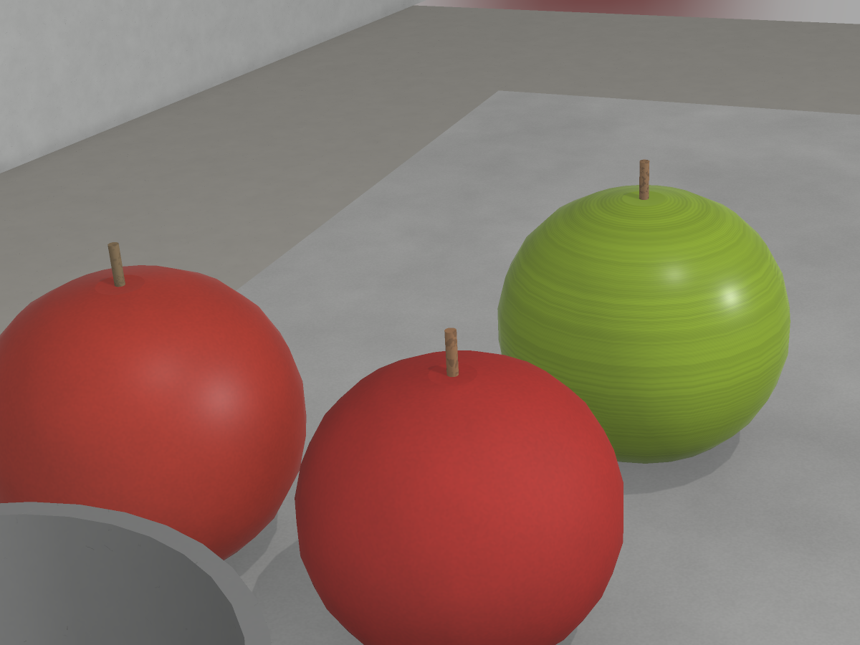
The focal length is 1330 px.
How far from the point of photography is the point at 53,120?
3557mm

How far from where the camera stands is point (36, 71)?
3475 mm

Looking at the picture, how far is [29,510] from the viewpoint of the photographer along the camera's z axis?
181 millimetres

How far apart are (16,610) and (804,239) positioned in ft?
1.25

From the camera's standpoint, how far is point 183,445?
29.0cm

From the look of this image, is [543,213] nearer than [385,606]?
No

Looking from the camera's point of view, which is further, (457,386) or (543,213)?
(543,213)

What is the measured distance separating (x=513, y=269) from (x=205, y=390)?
0.10 metres

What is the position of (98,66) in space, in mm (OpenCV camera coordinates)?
(-913, -706, 3662)

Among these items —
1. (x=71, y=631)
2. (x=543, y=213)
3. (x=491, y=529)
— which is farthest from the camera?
(x=543, y=213)

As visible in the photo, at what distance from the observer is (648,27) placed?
4485 mm

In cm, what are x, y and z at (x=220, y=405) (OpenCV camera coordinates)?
(-4.6, 1.8, 29.5)

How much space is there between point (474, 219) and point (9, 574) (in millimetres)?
371

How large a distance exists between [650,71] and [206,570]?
3964 millimetres

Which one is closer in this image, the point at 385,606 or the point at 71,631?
the point at 71,631

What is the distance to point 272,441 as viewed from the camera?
1.003 ft

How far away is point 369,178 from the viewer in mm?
3246

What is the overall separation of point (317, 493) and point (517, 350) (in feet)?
0.30

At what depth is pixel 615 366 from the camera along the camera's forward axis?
0.33 meters

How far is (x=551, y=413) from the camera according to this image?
27.1 cm

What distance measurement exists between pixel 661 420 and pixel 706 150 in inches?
11.65

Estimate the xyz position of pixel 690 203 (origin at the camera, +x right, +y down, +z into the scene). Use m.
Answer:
(0.068, -0.031, 0.345)

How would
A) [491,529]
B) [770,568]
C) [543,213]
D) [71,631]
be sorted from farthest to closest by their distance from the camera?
[543,213], [770,568], [491,529], [71,631]
